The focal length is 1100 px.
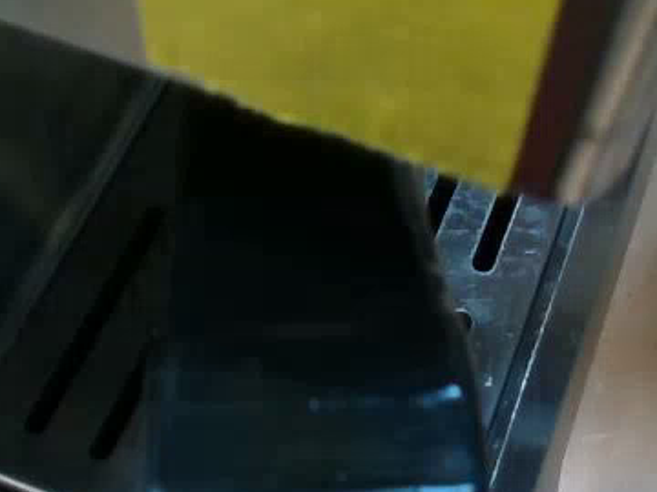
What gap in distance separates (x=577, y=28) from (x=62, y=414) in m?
0.20

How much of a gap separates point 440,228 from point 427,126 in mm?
206

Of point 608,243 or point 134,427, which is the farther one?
point 608,243

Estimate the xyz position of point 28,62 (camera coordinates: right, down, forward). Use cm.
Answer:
(-6.2, -3.8, 23.1)

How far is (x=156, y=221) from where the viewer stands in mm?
272

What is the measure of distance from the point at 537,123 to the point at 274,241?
28 mm

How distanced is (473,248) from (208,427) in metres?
0.20

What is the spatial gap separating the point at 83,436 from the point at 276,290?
0.16 meters

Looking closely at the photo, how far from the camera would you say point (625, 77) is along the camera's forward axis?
6.5 cm

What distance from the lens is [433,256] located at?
0.09m

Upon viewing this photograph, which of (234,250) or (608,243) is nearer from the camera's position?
(234,250)

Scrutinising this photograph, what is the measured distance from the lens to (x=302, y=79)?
73mm

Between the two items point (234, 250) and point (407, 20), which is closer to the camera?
point (407, 20)

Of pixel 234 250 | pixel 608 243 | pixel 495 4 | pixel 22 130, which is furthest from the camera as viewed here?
pixel 608 243

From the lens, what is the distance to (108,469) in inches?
9.22

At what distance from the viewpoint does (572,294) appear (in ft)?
0.89

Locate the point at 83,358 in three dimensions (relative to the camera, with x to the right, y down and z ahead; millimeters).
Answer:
(-56, 26, 249)

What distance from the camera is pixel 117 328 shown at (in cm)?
25.4

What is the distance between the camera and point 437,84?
6.9 cm

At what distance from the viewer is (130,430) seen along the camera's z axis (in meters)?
0.24

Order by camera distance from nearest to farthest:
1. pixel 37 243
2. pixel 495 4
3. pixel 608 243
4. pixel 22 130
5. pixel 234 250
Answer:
pixel 495 4, pixel 234 250, pixel 22 130, pixel 37 243, pixel 608 243

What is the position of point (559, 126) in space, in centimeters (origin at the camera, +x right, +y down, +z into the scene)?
(1.4, -0.7, 6.8)
